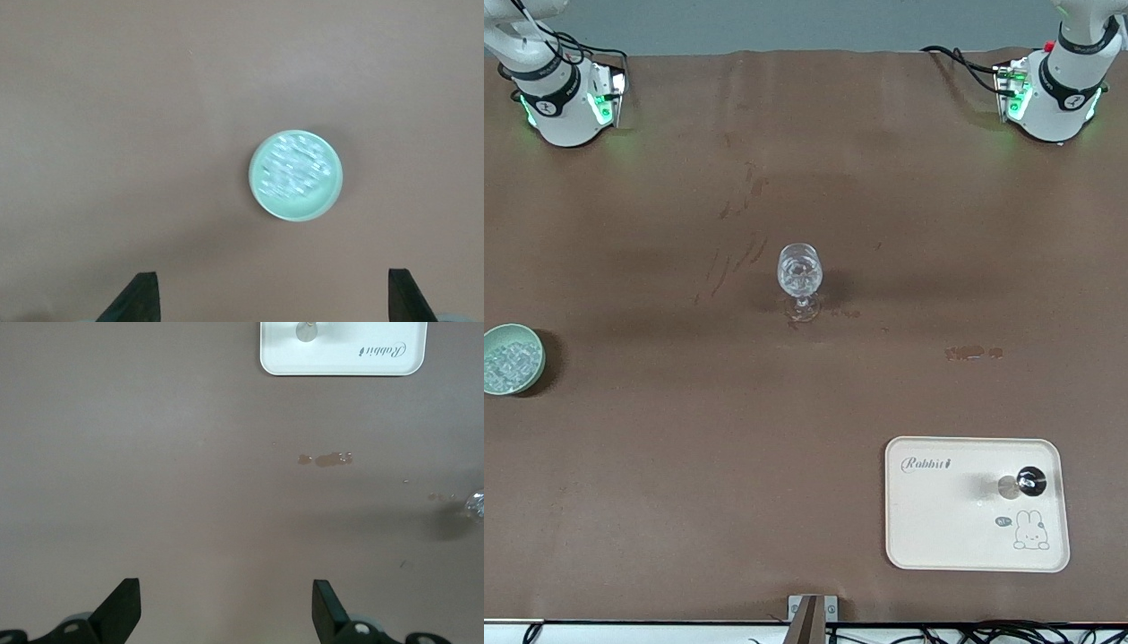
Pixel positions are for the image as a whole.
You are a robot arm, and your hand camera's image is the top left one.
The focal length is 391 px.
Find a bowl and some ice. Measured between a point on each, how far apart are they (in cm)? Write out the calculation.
Bowl: at (326, 198), depth ≈ 59.3 cm
Ice: at (296, 169), depth ≈ 60.5 cm
Offset in the image plane ≈ 6.3 cm
Depth offset = 60.5 - 59.3 = 1.2 cm
Total distance = √(offset in the image plane² + depth offset²) = √(6.3² + 1.2²) = 6.4 cm
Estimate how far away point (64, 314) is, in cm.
61.4
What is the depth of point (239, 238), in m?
0.626
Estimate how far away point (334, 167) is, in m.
0.594
